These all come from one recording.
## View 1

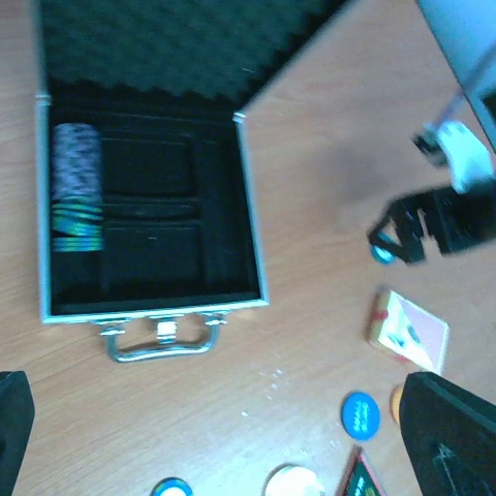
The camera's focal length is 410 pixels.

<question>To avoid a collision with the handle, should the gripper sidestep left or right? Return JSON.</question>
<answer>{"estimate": "right"}</answer>
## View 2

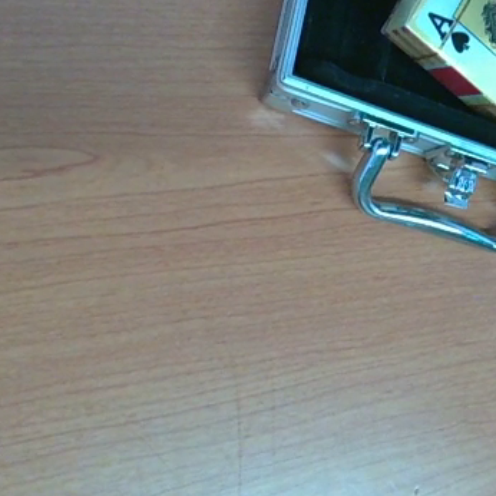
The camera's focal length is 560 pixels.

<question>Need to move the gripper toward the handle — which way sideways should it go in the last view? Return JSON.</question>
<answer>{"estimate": "right"}</answer>
